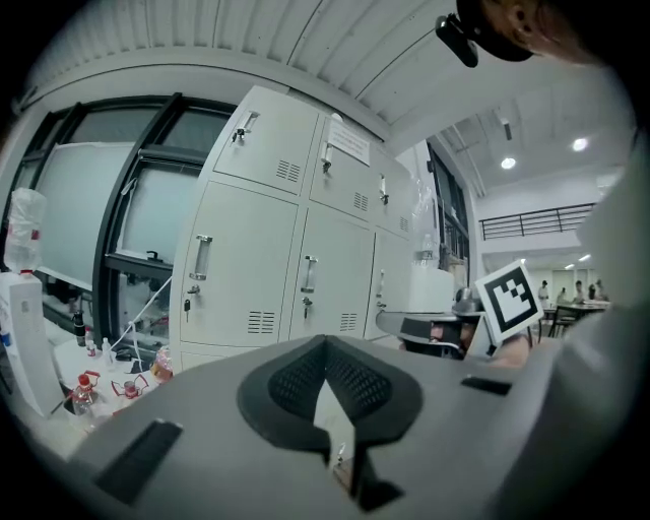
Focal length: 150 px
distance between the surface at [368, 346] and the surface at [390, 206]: 69.9 cm
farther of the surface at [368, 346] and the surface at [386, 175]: The surface at [386, 175]
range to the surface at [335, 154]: 52.6 cm
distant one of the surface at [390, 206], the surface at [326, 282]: The surface at [390, 206]
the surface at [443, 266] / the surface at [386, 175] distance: 190.4 cm
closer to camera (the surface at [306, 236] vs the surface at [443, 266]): The surface at [306, 236]
